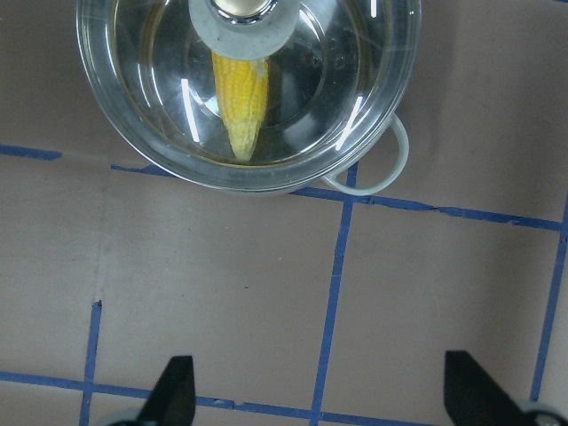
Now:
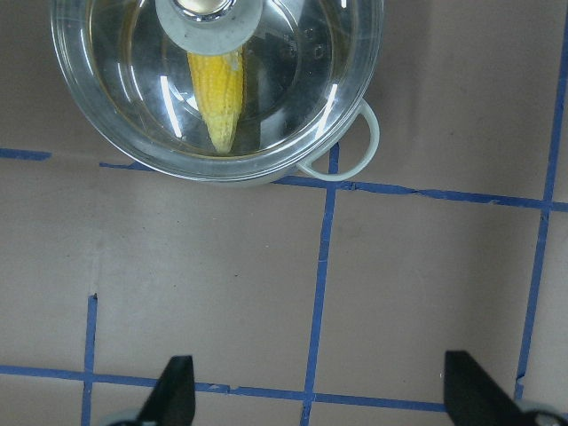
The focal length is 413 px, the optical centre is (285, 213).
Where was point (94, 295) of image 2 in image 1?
[99, 302]
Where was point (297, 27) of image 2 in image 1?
[324, 35]
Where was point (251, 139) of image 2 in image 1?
[272, 148]
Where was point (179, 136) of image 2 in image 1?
[197, 141]
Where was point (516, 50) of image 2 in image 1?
[541, 69]
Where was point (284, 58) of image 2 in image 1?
[306, 66]
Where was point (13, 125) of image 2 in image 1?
[24, 123]
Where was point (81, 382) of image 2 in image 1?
[80, 392]
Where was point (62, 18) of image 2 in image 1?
[87, 16]
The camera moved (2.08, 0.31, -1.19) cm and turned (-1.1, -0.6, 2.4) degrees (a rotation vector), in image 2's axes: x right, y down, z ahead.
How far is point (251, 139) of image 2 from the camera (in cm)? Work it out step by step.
Match in image 1: (272, 148)
Lens distortion: small
With the camera's turn undone = (272, 148) rotated by (1.1, 0.6, -2.4) degrees = (273, 140)
Shift in x = 273 - 251 = 22 px
Pixels from centre = 273 - 285 = -12 px
Depth = (focal length · move right - pixels from centre · move ahead) / shift = (413 · 2.08 - (-12) · (-1.19)) / 22 = (859.04 - 14.28) / 22 = 844.76 / 22 = 38.4 cm
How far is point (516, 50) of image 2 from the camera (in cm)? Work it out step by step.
Match in image 1: (541, 69)
Lens distortion: small
With the camera's turn undone = (541, 69) rotated by (1.1, 0.6, -2.4) degrees = (542, 48)
Shift in x = 542 - 516 = 26 px
Pixels from centre = 542 - 285 = 257 px
Depth = (focal length · move right - pixels from centre · move ahead) / shift = (413 · 2.08 - 257 · (-1.19)) / 26 = (859.04 - (-305.83)) / 26 = 1164.87 / 26 = 44.8 cm
